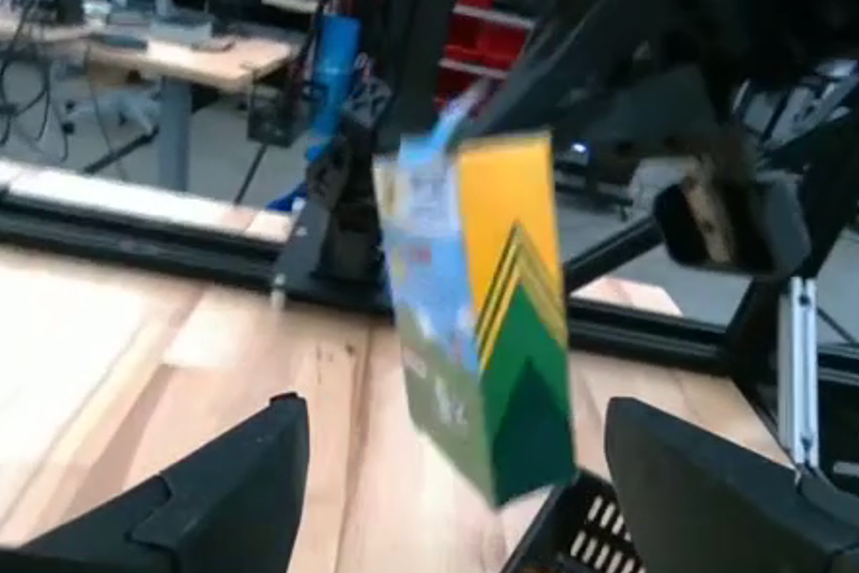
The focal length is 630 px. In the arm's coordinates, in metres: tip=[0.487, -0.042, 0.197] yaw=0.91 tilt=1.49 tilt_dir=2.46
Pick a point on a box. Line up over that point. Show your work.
Box: pixel (482, 306)
Where the gripper would land: below the image
Offset right in the image ≈ 0.009 m
Offset up in the image ≈ 0.052 m
Image right, in the arm's axes = (cos(yaw), sin(yaw)) = (cos(0.91), sin(0.91)) = (0.614, 0.790)
Image up, in the arm's axes = (-sin(yaw), cos(yaw)) = (-0.790, 0.614)
Move = offset right · image right + offset up · image up = 0.009 · (0.614, 0.790) + 0.052 · (-0.790, 0.614) = (-0.036, 0.039) m
New position = tip + move = (0.487, -0.042) + (-0.036, 0.039) = (0.451, -0.003) m
Length of the move = √((-0.036)² + 0.039²) = 0.053 m
Lined up already (within 0.02 m)? 0.053 ≥ 0.02, so no
